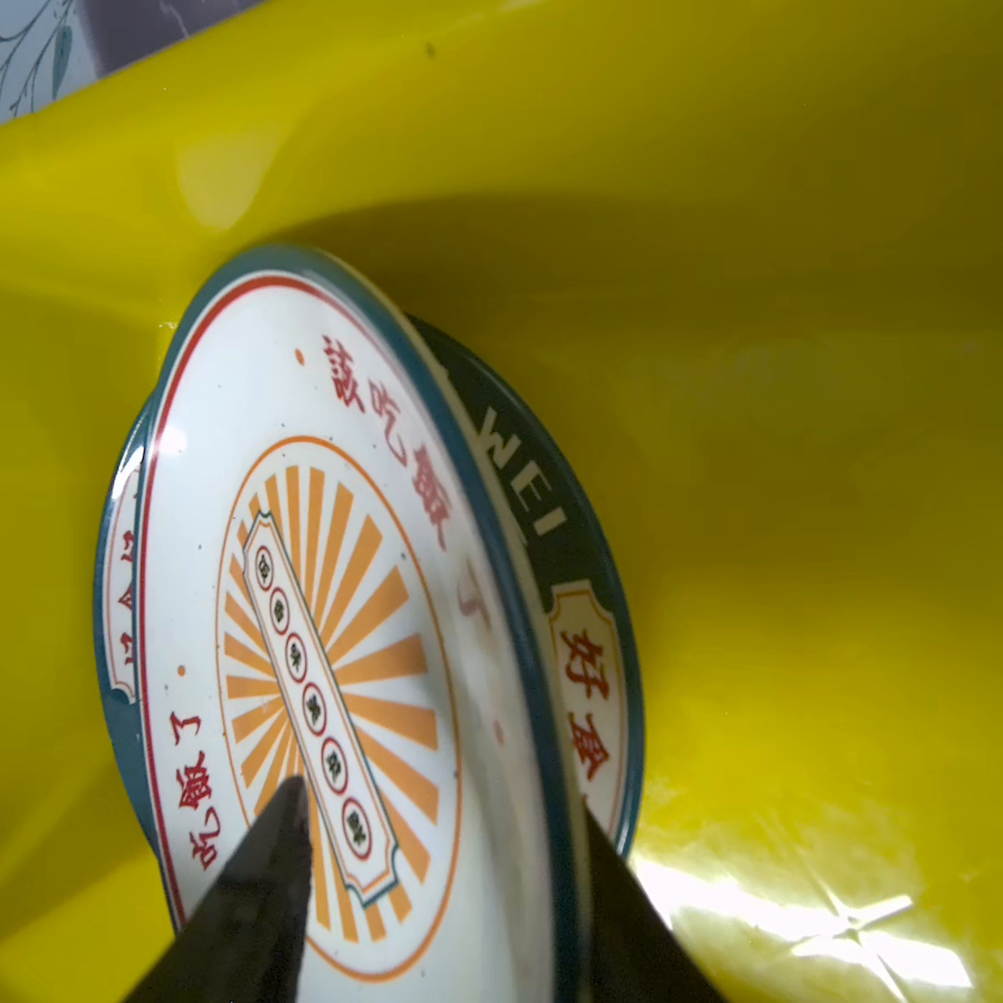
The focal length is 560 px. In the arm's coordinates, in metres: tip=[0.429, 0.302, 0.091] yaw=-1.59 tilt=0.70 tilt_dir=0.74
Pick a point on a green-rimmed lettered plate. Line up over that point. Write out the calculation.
Green-rimmed lettered plate: pixel (592, 678)
Where the gripper would land: (446, 786)
Error right in the image ≈ 0.019 m
Error up in the image ≈ 0.012 m
Image right, in the arm's axes = (cos(yaw), sin(yaw)) = (cos(-1.59), sin(-1.59)) = (-0.019, -1.000)
Image up, in the arm's axes = (-sin(yaw), cos(yaw)) = (1.000, -0.019)
Move = error right × image right + error up × image up = 0.019 × (-0.019, -1.000) + 0.012 × (1.000, -0.019) = (0.012, -0.019) m
New position = tip + move = (0.429, 0.302) + (0.012, -0.019) = (0.441, 0.283) m
Distance to move = √(0.012² + (-0.019)²) = 0.022 m
Already lined up (within 0.02 m)? 0.022 ≥ 0.02, so no
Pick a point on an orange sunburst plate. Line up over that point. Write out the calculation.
Orange sunburst plate: pixel (331, 626)
Where the gripper would land: (446, 786)
Error right in the image ≈ -0.036 m
Error up in the image ≈ 0.021 m
Image right, in the arm's axes = (cos(yaw), sin(yaw)) = (cos(-1.59), sin(-1.59)) = (-0.019, -1.000)
Image up, in the arm's axes = (-sin(yaw), cos(yaw)) = (1.000, -0.019)
Move = error right × image right + error up × image up = -0.036 × (-0.019, -1.000) + 0.021 × (1.000, -0.019) = (0.022, 0.036) m
New position = tip + move = (0.429, 0.302) + (0.022, 0.036) = (0.451, 0.338) m
Distance to move = √(0.022² + 0.036²) = 0.042 m
Already lined up (within 0.02 m)? 0.042 ≥ 0.02, so no
